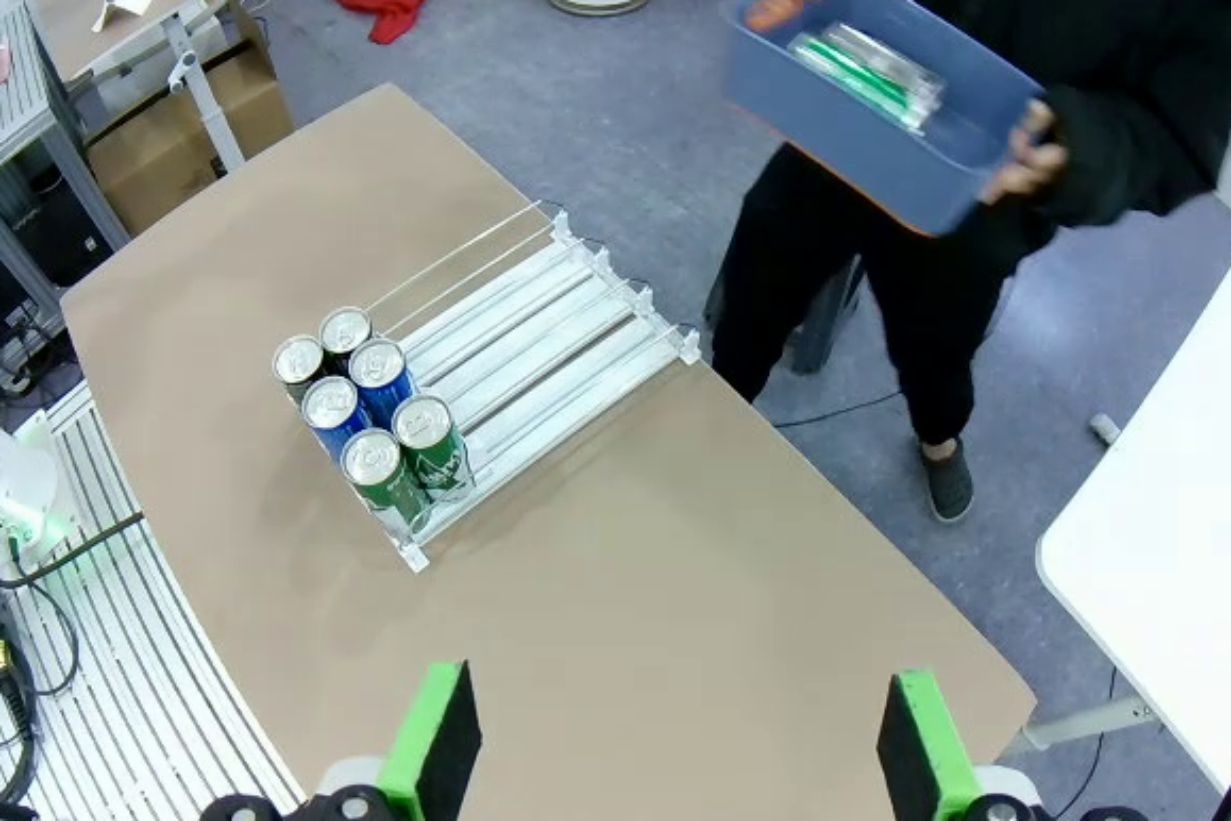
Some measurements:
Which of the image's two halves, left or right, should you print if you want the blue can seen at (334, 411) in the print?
left
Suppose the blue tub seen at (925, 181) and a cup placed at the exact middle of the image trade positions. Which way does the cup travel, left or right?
right
